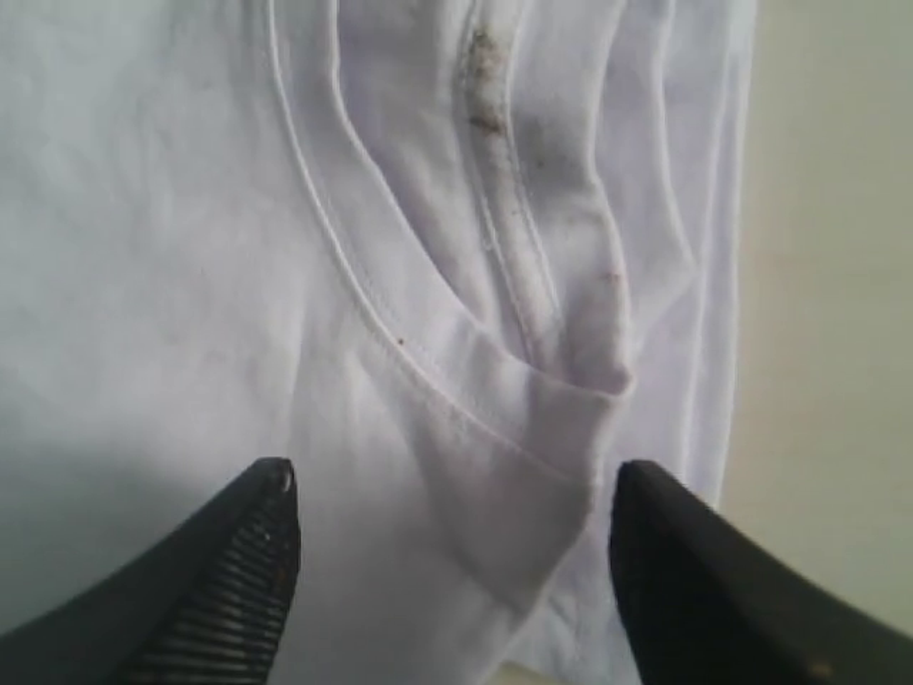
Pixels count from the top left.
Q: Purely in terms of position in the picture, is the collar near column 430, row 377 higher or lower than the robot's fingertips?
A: Higher.
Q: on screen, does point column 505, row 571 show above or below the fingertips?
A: Below.
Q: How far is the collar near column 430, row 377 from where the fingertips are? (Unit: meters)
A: Around 0.043 m.
